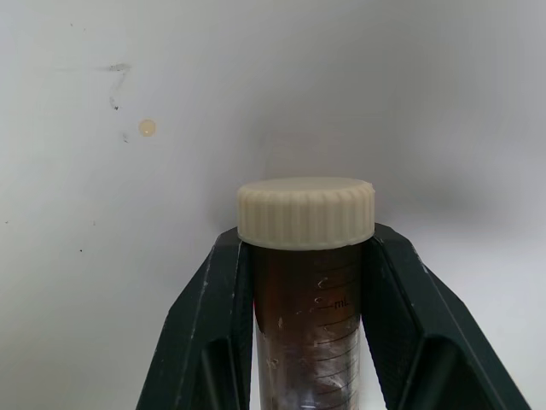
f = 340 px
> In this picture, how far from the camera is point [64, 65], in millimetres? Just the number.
100
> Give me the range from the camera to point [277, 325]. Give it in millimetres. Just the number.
79
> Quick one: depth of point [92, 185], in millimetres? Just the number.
105
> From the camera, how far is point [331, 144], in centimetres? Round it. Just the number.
10
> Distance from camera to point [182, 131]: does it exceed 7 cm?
Yes
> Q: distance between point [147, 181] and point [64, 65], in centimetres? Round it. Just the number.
4
